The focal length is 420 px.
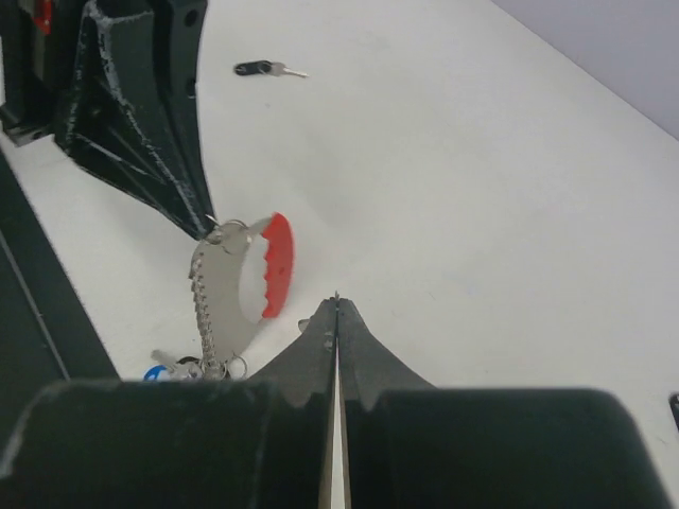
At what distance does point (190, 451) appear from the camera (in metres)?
0.030

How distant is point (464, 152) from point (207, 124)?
30.4 centimetres

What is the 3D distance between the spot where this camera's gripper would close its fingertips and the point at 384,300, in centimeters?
25.0

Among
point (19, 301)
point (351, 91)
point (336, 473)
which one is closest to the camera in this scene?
point (336, 473)

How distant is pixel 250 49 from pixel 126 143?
40.2cm

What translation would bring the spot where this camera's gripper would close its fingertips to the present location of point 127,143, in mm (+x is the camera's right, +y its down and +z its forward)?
(-105, -76, 57)

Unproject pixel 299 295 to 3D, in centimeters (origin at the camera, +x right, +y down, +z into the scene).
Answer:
(-3.8, 3.3, 38.8)

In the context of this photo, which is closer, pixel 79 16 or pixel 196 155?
pixel 79 16

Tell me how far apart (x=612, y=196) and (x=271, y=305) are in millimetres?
421

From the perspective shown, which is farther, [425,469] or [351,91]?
[351,91]

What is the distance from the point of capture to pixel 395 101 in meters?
0.524

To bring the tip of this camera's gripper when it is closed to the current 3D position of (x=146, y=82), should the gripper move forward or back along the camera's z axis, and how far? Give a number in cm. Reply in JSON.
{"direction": "forward", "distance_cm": 2.2}

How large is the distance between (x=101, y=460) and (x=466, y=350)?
38.1cm

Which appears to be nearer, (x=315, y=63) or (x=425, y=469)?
(x=425, y=469)

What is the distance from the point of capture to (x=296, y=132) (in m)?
0.484

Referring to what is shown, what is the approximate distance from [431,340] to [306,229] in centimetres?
16.4

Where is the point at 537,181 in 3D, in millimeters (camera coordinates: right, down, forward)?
(232, -92, 486)

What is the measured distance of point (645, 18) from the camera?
50.7cm

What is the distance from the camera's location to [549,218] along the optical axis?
46.2 centimetres

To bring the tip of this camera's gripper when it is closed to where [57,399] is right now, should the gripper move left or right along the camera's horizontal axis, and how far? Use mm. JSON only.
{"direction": "left", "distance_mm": 21}

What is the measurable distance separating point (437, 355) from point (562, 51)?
516 mm

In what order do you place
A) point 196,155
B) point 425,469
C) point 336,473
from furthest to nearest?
1. point 196,155
2. point 336,473
3. point 425,469

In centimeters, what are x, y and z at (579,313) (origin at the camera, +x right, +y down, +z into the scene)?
(23.9, 5.3, 41.1)

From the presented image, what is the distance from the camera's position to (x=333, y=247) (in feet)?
1.366

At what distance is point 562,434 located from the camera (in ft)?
0.102

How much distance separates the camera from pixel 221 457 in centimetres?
3.0

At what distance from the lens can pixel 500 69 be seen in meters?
0.575
